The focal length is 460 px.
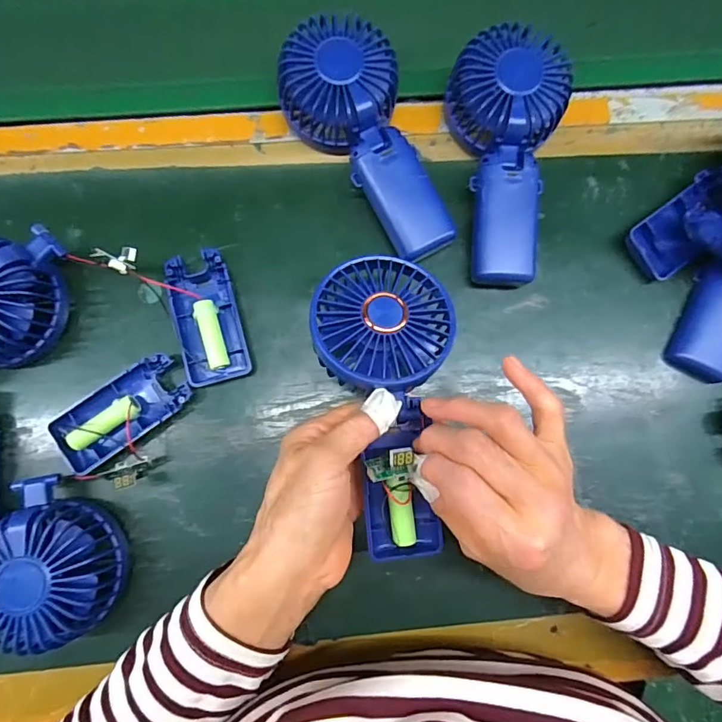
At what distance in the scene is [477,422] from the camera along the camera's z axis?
226mm

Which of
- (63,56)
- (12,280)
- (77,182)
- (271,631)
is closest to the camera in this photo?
(271,631)

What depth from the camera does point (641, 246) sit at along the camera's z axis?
0.342 metres

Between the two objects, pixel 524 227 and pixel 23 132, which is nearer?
pixel 524 227

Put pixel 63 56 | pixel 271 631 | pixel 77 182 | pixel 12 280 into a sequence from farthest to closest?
pixel 63 56 > pixel 77 182 > pixel 12 280 > pixel 271 631

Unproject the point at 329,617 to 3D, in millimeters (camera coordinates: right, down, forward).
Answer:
(-22, 175, 317)

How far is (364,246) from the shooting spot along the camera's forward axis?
0.347m

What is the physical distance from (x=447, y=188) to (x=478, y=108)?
57mm

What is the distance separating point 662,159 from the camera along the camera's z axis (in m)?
0.362

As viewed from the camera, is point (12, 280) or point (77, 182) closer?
point (12, 280)

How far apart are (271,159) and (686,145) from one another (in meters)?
0.325

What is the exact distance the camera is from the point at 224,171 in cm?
35.4

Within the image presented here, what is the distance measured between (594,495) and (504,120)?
268 mm

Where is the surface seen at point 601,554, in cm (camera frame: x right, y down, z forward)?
(12.9, 10.4, 24.8)

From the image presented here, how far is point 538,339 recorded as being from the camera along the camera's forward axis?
1.125ft

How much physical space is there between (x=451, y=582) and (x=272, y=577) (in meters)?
0.150

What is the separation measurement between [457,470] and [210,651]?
148mm

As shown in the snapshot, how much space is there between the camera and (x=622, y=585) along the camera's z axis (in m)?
0.244

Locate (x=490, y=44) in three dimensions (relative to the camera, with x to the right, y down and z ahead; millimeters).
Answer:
(89, -218, 319)

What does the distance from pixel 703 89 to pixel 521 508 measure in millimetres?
382

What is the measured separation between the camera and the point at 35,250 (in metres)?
0.313

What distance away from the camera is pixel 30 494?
0.293 m

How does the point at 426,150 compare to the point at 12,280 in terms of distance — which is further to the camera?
the point at 426,150
